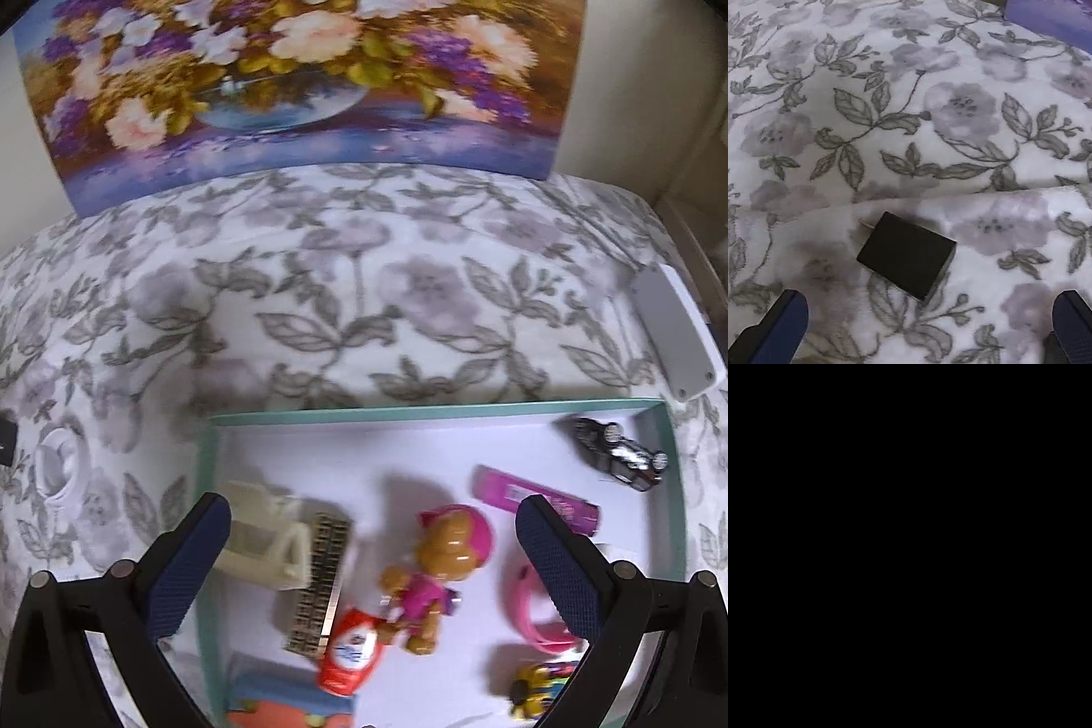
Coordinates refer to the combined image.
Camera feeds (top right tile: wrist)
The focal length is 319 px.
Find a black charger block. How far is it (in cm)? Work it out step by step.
Pixel: (908, 262)
Edges: (869, 234), (944, 275)
Size in pixels = √((944 − 869)² + (275 − 234)²) = 85 px
True size ≈ 5.4 cm
Depth = focal length × true size ÷ size in pixels = 319 × 5.4 ÷ 85 = 20.3 cm
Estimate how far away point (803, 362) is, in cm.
18.5
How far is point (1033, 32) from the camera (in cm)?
32.3
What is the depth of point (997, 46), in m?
0.308
